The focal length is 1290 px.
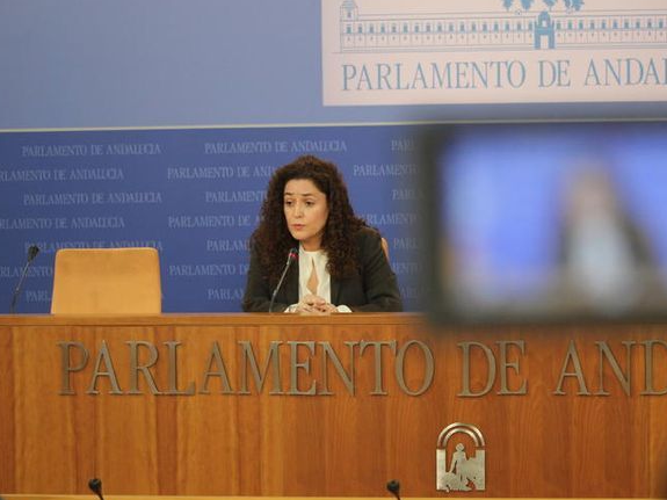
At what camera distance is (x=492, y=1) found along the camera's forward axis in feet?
21.2

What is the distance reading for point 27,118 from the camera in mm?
6678

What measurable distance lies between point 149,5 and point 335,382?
3834mm

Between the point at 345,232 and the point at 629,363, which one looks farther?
the point at 345,232

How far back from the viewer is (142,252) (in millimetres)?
5016

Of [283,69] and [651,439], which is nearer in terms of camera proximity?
[651,439]

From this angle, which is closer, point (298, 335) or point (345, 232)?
point (298, 335)

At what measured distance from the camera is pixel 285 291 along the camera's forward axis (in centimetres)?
475

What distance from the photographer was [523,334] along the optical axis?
3278mm

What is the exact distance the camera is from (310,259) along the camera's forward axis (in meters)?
4.83

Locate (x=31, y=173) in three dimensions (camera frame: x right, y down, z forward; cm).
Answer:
(-156, -40, 671)

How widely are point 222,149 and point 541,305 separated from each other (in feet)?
15.8

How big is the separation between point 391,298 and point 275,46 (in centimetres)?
223

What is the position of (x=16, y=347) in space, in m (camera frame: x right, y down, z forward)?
(-0.83, 0.25, 3.38)

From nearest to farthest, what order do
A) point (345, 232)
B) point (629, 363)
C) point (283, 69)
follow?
1. point (629, 363)
2. point (345, 232)
3. point (283, 69)

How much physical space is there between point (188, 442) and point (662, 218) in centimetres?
182

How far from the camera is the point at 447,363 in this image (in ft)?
10.6

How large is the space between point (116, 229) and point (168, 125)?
598 millimetres

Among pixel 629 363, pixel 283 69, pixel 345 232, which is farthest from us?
pixel 283 69

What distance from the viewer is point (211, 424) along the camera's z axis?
3297mm

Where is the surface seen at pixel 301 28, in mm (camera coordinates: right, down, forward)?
(-164, -1120, 6529)

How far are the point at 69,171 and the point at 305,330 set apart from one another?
12.1ft

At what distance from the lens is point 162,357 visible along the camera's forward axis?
10.9 feet
